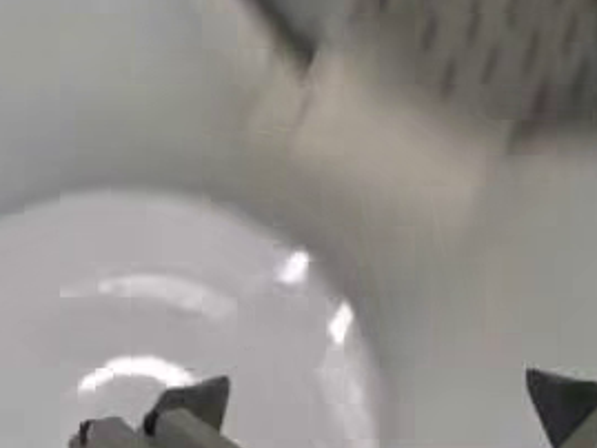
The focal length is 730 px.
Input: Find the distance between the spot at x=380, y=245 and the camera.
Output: 48.8 cm
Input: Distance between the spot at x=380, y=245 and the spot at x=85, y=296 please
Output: 18.9 cm
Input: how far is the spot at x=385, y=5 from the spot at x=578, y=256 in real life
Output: 29.5 cm
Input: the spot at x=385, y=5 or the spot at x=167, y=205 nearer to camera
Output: the spot at x=385, y=5
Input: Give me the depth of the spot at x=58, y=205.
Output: 40.7 cm
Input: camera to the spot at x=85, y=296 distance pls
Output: 43.3 cm
